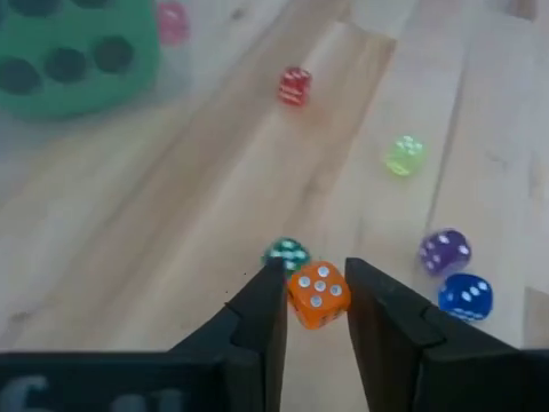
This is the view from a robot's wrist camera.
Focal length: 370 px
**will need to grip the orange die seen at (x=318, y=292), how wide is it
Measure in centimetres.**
1.6 centimetres

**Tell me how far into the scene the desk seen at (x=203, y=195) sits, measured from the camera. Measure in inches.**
It's about 6.2 inches away.

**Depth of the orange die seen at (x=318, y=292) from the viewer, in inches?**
I'd estimate 3.8 inches.

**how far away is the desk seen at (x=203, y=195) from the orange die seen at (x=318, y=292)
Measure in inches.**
The distance is about 3.2 inches.

